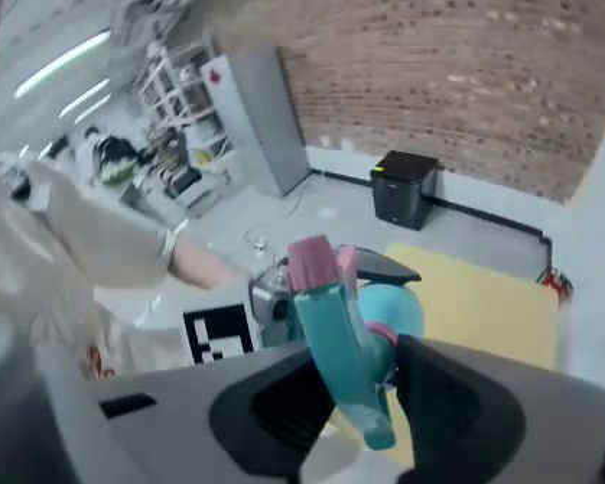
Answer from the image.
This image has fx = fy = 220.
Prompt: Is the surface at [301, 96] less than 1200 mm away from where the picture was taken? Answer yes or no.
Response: no

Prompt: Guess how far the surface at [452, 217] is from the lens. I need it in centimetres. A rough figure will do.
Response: 158 cm

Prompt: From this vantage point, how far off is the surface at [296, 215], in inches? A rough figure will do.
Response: 92 in

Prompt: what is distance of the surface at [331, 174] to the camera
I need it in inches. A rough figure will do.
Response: 102 in

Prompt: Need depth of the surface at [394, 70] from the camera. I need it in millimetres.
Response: 1229 mm

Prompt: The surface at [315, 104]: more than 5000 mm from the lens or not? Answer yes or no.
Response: no

